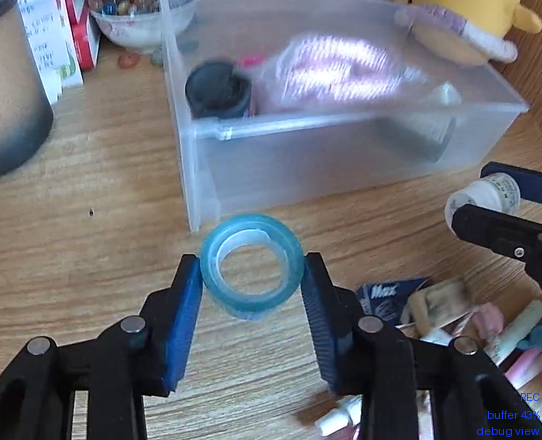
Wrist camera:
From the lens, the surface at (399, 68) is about 0.128m away.
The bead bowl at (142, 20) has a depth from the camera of 0.209m.
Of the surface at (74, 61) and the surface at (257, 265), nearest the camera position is the surface at (257, 265).
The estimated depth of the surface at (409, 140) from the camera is 0.171m.
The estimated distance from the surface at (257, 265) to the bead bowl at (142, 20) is 0.208m.
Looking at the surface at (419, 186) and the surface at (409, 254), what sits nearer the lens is the surface at (409, 254).
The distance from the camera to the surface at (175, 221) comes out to 0.180m.
